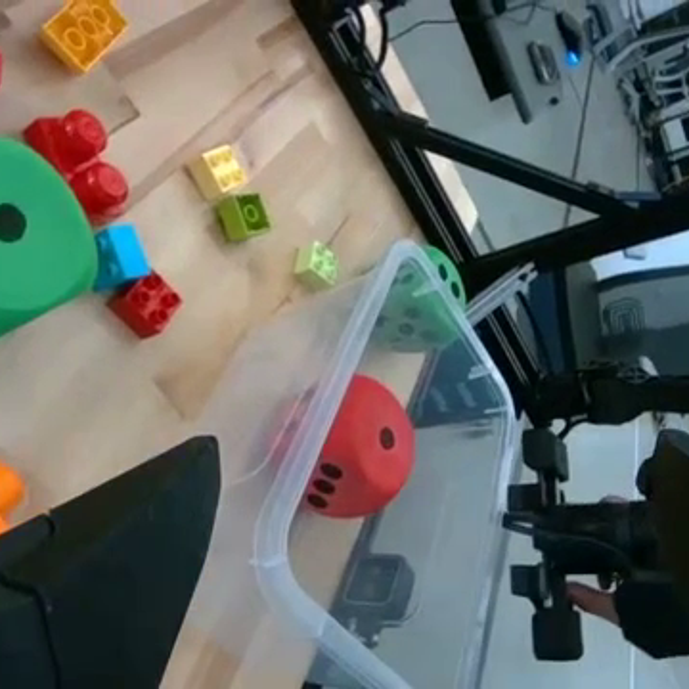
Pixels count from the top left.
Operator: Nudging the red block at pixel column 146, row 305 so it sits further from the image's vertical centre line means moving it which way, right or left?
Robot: left
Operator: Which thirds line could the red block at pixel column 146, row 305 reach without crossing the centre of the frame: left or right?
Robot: left
